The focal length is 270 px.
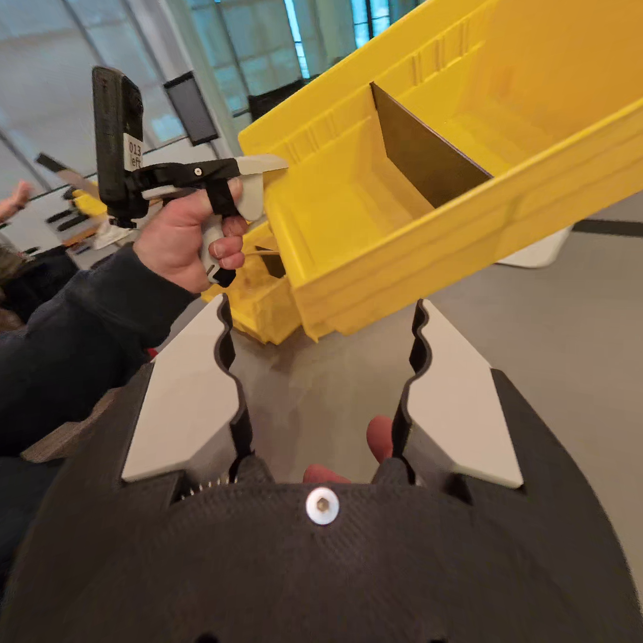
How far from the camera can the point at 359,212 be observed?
29.0 centimetres

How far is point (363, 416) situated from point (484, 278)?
0.293 m

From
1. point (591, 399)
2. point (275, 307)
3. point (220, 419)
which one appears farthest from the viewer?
point (275, 307)

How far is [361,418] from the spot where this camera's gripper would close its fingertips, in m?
0.211

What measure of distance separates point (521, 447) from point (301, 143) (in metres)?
0.309

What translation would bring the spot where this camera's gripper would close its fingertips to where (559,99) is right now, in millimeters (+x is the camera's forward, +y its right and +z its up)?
(69, 195, 168)

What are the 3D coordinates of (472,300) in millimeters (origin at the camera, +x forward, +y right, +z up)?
(396, 222, 30)

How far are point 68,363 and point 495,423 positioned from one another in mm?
401

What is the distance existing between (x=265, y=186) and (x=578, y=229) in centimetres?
50.8

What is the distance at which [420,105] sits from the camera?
0.277 meters

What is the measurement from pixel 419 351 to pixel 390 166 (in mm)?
273

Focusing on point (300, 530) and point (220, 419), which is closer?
point (300, 530)

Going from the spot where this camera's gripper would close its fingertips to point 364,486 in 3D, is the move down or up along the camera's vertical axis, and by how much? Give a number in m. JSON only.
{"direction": "down", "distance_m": 0.047}

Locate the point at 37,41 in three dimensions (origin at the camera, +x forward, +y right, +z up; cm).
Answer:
(320.2, -336.9, 332.9)

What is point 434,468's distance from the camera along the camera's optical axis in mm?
65

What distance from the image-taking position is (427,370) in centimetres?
8.5

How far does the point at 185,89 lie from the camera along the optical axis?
1521 mm

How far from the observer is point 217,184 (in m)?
0.257

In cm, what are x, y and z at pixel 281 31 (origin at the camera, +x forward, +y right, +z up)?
(495.6, -73.5, 532.5)

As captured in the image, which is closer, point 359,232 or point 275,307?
point 359,232

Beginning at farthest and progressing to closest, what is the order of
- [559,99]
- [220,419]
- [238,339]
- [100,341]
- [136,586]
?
[238,339]
[100,341]
[559,99]
[220,419]
[136,586]

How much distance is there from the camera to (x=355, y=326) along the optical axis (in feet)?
0.689

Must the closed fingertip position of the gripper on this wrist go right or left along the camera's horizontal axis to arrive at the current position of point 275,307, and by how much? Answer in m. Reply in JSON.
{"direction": "left", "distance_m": 0.070}

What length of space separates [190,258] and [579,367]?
43.3 centimetres

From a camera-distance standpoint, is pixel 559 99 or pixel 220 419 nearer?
pixel 220 419

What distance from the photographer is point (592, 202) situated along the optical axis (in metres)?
0.171

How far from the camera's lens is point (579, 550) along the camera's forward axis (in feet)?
0.157
